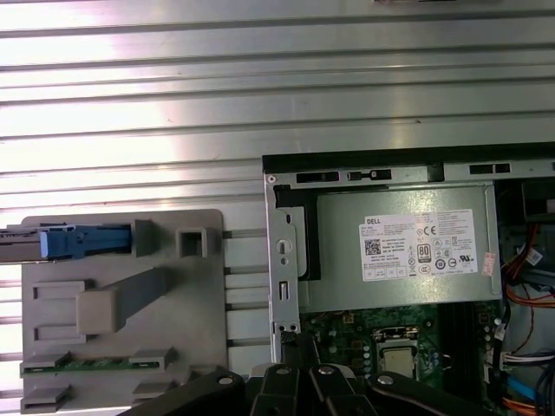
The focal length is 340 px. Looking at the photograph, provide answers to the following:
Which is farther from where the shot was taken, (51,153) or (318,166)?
(51,153)

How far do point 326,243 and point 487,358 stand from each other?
265 mm

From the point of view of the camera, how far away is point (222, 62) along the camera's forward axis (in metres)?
0.385

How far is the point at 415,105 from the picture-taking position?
0.390 metres

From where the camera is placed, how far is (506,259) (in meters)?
0.351

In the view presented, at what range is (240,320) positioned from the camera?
1.232 ft

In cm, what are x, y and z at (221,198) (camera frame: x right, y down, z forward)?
(-6.2, -1.5, 38.1)

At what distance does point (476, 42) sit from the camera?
1.292 ft

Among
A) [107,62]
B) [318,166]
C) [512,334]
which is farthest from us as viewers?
[107,62]

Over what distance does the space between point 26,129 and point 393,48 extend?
1.394 feet

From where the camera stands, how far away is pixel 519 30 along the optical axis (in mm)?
395

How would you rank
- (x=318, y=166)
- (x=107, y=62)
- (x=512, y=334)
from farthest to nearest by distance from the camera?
(x=107, y=62) > (x=512, y=334) > (x=318, y=166)

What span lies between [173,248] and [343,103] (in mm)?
249

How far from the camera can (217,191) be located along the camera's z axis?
14.99 inches

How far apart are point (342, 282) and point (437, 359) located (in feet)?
0.708

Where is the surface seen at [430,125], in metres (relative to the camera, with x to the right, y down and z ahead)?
(0.175, -0.100, 0.390)

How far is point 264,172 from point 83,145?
0.271 metres

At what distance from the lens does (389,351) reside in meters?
0.354

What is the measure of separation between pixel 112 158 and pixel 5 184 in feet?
0.400

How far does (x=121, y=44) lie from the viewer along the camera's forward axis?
383 mm

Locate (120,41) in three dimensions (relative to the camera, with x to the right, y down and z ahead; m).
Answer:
(-0.178, -0.193, 0.383)

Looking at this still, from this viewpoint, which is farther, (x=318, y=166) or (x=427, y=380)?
(x=427, y=380)

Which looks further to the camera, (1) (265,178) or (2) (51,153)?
(2) (51,153)
